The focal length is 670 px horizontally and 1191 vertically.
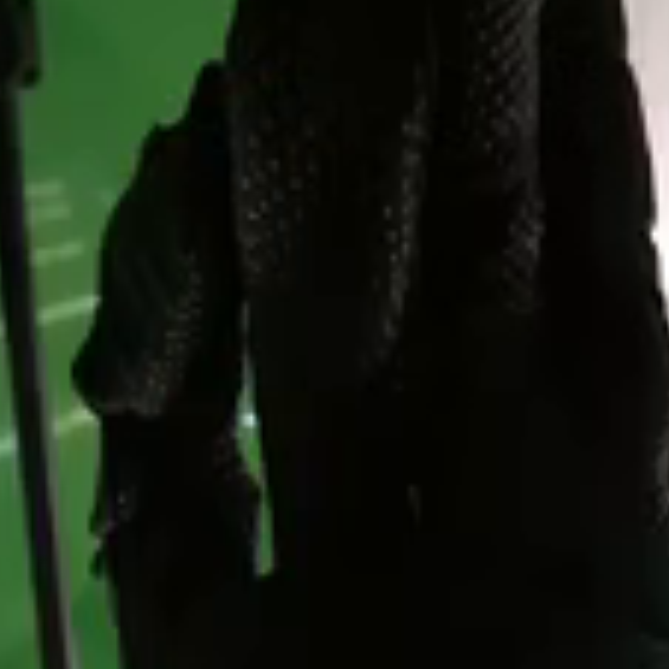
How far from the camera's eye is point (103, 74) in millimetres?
1178

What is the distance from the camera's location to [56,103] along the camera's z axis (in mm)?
1168

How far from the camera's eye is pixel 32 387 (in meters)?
0.404

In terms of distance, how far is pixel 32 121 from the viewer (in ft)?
3.811

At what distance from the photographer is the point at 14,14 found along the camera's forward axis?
0.371 m

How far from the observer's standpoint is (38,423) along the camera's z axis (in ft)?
1.340

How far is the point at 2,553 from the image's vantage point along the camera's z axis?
1.226 metres
